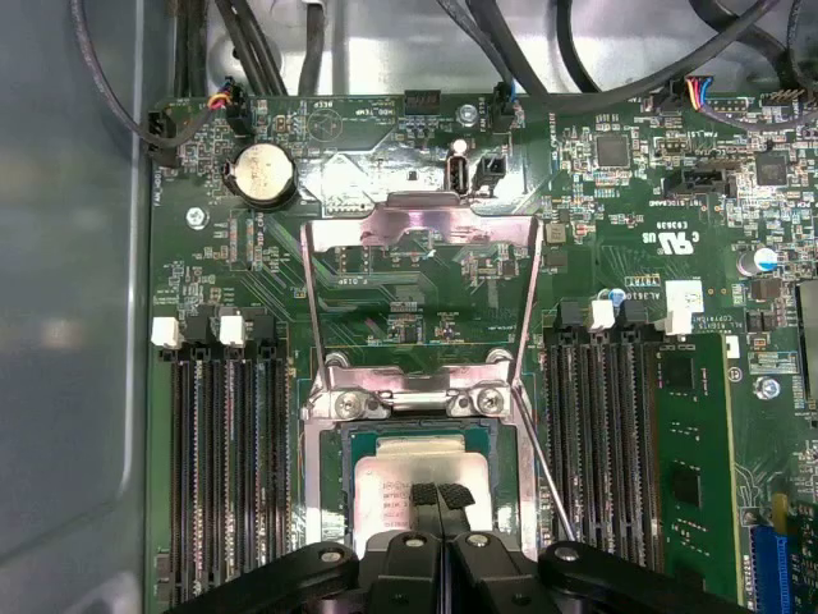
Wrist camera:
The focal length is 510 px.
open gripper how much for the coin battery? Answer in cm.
2.3 cm
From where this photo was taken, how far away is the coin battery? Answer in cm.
17.0 cm
